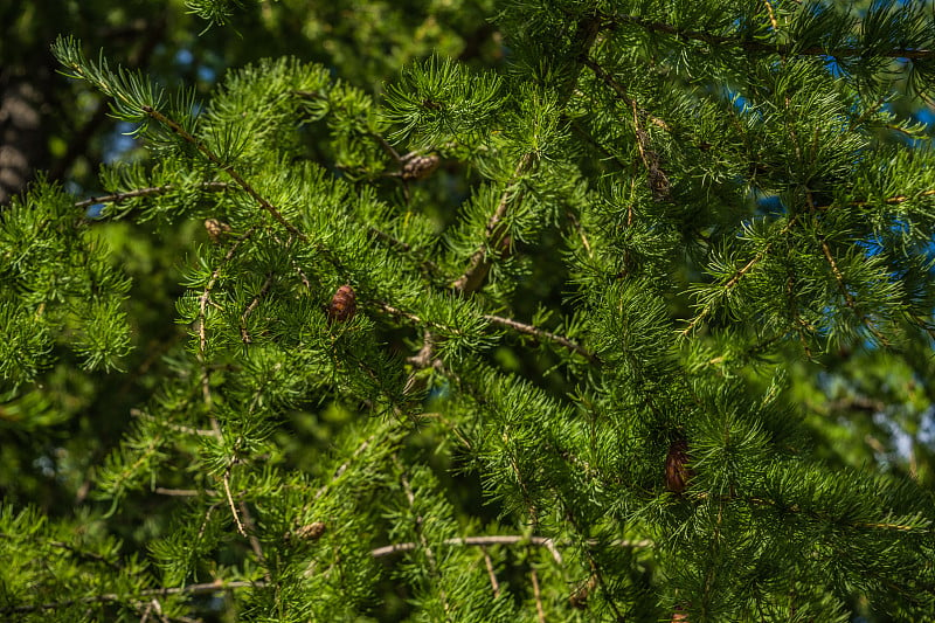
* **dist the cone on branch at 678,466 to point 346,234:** 25.9 cm
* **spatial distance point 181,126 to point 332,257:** 12.3 cm
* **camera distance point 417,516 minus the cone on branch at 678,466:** 21.2 cm
